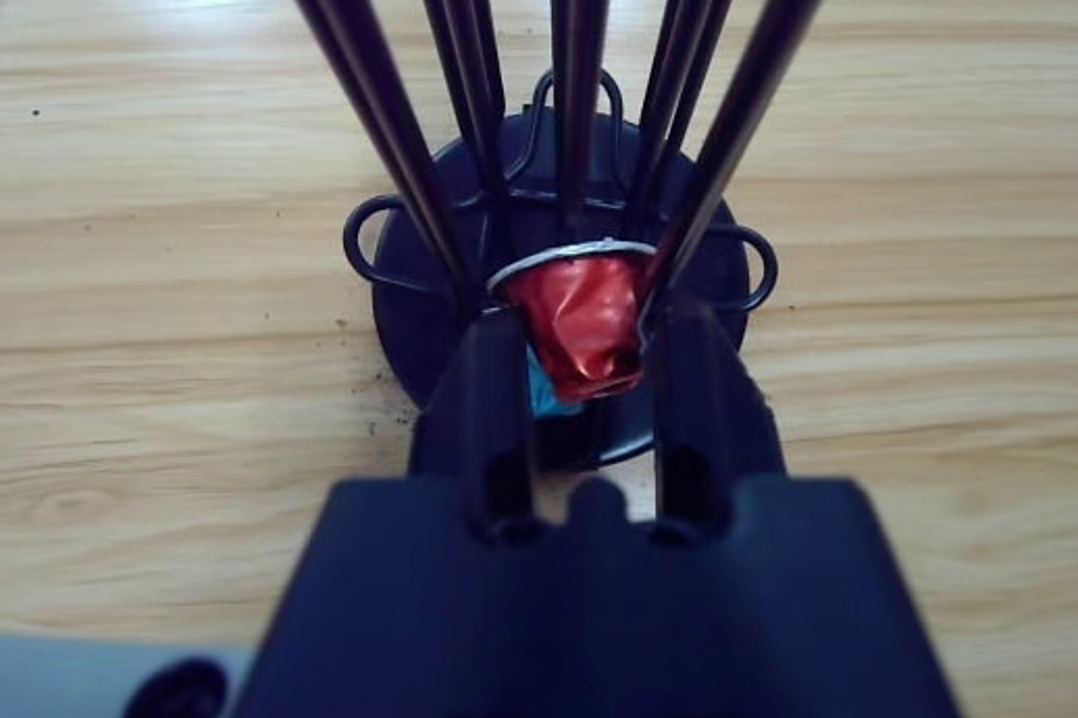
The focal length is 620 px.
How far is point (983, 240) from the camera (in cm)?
20.4
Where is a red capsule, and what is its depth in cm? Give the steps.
Position in the image: (583, 302)
Edge pixels: (569, 247), (589, 399)
Size in pixels = √((589 - 569)² + (399 - 247)²) = 153 px
Real size ≈ 2.9 cm
Distance = focal length · real size / size in pixels = 620 · 2.9 / 153 = 11.8 cm
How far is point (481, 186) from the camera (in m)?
0.177
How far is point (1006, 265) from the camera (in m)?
0.203
